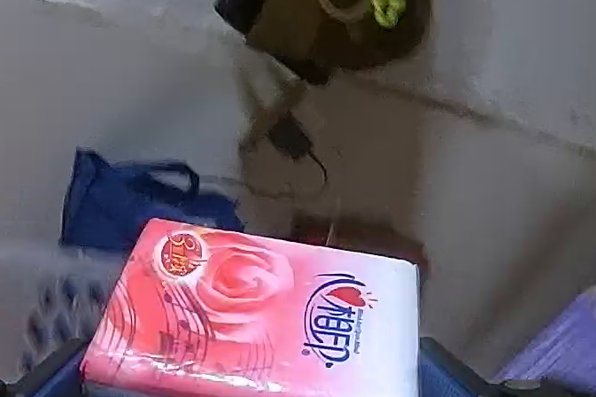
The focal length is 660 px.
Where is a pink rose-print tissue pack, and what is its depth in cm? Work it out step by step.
Location: (264, 338)
Endpoints: (100, 326), (417, 379)
Apparent span = √((417 - 100)² + (379 - 326)²) = 321 px
Actual span ≈ 6.6 cm
Distance from the camera = focal length · actual span / apparent span = 660 · 6.6 / 321 = 13.6 cm
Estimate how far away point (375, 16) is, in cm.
70.3
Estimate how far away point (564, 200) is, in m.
1.204
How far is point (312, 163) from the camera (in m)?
1.055
